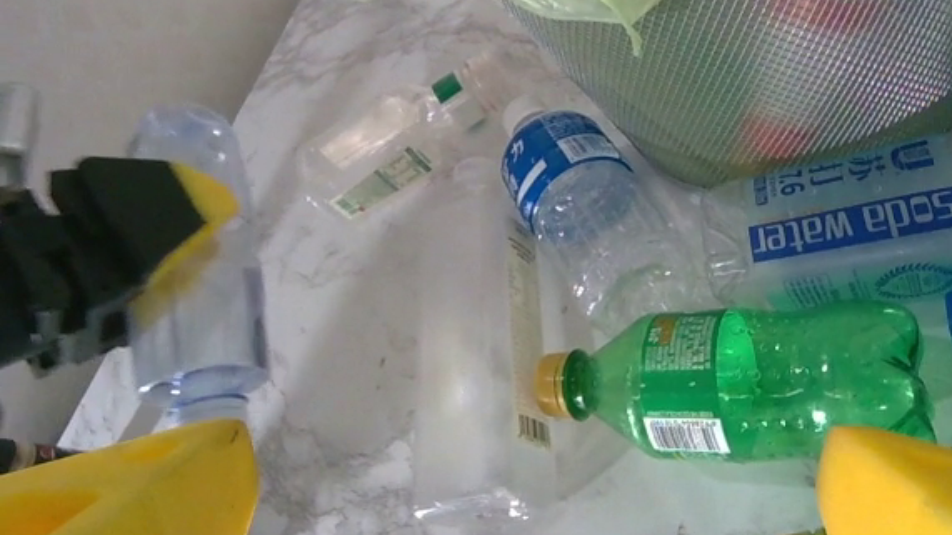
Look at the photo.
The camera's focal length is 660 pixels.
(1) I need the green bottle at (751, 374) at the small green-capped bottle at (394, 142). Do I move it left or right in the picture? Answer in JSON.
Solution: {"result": "left"}
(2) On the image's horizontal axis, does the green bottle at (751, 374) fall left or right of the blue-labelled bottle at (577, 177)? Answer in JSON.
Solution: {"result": "right"}
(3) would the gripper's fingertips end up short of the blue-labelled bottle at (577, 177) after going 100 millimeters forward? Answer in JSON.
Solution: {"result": true}
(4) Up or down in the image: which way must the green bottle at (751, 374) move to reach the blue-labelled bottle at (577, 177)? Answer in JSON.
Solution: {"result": "up"}
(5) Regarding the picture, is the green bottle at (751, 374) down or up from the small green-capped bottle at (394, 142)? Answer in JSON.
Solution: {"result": "down"}
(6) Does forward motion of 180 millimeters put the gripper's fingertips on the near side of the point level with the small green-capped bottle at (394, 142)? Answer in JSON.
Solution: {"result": true}
